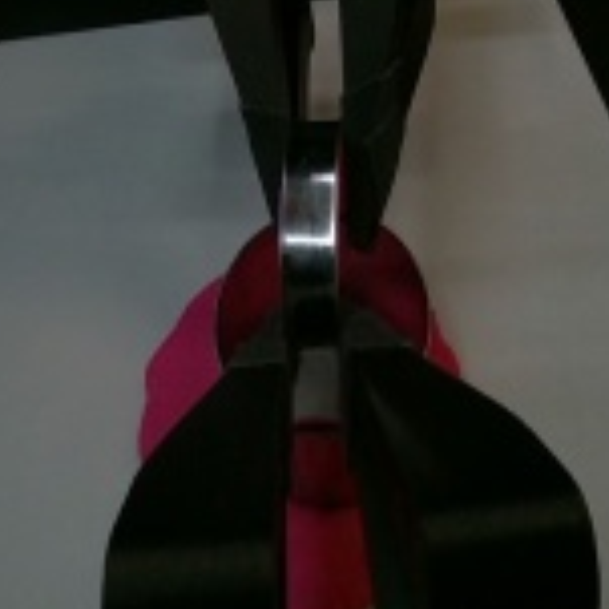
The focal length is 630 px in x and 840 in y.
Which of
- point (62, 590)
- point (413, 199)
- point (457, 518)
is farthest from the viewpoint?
point (413, 199)

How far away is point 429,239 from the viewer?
200 millimetres

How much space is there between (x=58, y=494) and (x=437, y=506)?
12.5 cm

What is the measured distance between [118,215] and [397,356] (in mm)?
128

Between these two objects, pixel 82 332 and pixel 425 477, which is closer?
pixel 425 477

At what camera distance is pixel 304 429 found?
14.4 cm

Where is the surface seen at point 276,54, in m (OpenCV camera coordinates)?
(-0.007, -0.046, 0.152)

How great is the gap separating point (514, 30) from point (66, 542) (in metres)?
0.209

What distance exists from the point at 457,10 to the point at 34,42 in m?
0.178

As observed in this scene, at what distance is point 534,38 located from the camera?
242 millimetres

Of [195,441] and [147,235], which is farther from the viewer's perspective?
[147,235]

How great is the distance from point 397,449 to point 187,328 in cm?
10.5

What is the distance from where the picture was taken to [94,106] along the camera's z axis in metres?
0.241

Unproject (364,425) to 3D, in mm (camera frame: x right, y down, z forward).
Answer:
(10, 15, 107)

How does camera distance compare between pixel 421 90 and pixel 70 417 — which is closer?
pixel 70 417

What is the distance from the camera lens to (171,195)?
0.711 feet

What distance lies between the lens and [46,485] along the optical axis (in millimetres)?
171

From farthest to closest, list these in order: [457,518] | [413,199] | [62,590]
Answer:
[413,199] → [62,590] → [457,518]

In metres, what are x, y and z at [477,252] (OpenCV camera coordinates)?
(0.054, -0.012, 0.196)

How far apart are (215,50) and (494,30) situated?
0.112m

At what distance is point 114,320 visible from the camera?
0.194 metres

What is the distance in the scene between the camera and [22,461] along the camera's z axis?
175mm

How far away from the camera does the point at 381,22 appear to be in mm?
143
